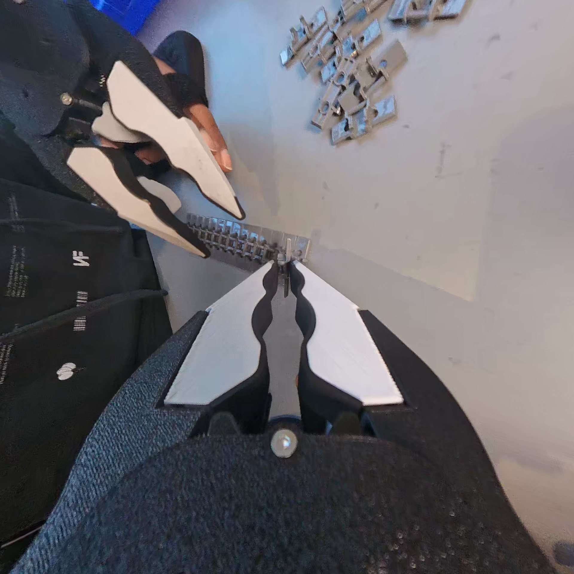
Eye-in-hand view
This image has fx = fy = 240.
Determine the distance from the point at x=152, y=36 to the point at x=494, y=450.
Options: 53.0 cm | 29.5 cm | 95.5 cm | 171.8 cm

53.0 cm

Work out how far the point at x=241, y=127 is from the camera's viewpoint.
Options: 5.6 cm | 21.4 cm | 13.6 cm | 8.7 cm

21.4 cm

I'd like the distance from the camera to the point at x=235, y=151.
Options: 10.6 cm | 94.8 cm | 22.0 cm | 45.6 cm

22.0 cm

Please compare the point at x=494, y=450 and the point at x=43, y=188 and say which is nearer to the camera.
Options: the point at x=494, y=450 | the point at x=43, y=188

the point at x=494, y=450

